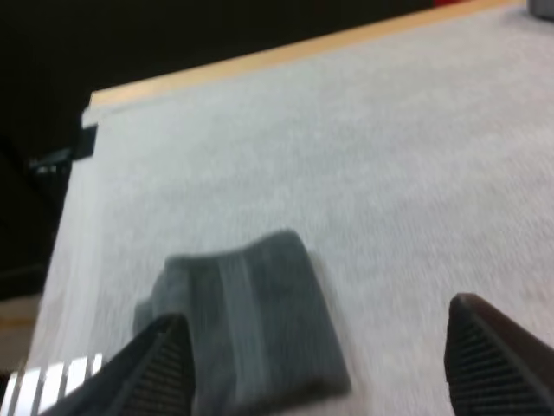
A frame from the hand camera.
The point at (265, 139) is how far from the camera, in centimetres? roughly 60.8 centimetres
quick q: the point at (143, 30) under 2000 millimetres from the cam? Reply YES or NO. YES
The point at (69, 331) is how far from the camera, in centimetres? roughly 44.2 centimetres
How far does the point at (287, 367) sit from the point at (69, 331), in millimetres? roughly 203 millimetres
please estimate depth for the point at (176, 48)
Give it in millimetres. roughly 1004 millimetres
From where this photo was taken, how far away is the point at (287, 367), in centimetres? roughly 35.1 centimetres
